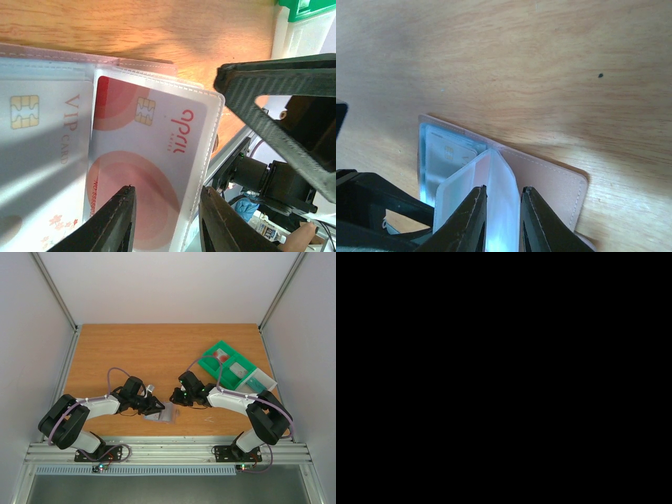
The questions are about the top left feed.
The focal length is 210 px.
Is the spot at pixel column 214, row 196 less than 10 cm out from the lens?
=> Yes
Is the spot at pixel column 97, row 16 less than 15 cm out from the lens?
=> Yes
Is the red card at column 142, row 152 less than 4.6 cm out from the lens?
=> No
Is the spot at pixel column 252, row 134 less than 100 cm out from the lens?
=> Yes
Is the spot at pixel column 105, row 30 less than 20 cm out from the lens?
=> Yes
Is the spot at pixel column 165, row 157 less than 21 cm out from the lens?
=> Yes
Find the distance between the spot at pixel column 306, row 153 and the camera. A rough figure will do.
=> 10 cm
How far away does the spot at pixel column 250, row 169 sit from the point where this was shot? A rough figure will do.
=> 40 cm
